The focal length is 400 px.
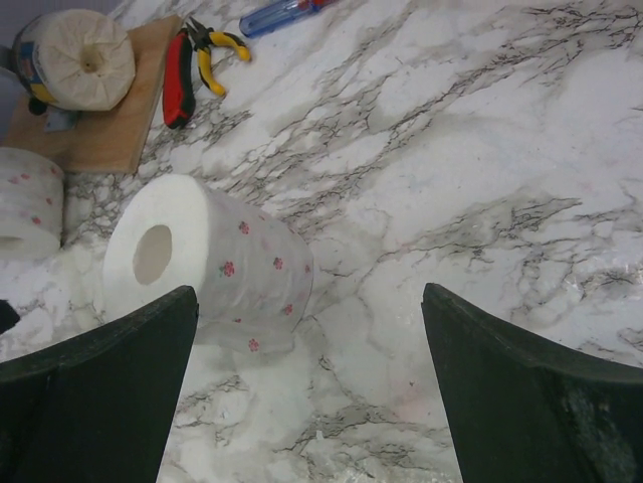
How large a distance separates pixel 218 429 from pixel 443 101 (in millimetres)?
326

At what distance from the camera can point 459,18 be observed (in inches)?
12.38

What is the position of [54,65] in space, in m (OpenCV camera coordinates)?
(-0.319, -0.210, 0.461)

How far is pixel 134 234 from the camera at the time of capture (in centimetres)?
27.0

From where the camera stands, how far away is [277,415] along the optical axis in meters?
0.31

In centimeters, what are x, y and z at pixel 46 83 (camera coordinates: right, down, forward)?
(-33.5, -19.3, 47.0)

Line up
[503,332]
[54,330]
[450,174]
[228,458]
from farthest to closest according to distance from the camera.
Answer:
1. [54,330]
2. [228,458]
3. [450,174]
4. [503,332]

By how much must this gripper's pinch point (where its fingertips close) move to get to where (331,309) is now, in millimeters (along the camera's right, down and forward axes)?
(11, 32, 160)

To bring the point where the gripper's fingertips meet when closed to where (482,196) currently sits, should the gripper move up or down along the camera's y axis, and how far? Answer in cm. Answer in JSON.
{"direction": "up", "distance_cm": 5.2}

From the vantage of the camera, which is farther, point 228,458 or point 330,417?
point 228,458

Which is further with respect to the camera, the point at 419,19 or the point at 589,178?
the point at 419,19

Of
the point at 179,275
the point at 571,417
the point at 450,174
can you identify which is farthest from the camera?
the point at 450,174

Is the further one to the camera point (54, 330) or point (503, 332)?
point (54, 330)

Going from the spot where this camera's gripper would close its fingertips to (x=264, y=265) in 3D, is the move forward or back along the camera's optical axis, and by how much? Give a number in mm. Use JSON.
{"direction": "forward", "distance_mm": 119}

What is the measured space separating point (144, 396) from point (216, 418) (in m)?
0.26

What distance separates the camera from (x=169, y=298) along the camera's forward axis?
13.0 centimetres

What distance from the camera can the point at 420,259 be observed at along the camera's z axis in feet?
0.93

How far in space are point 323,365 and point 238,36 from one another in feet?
1.25

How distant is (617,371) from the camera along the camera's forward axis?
6.9 cm

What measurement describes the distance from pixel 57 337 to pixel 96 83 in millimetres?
327

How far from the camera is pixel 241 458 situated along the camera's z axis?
0.32m

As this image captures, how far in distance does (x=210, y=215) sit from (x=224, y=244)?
0.062ft

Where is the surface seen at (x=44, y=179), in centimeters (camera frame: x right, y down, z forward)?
(-37.9, -8.7, 52.9)

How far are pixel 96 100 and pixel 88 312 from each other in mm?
268

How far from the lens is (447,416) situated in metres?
0.12

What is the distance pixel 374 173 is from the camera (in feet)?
1.05

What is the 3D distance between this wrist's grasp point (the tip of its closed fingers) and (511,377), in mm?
83
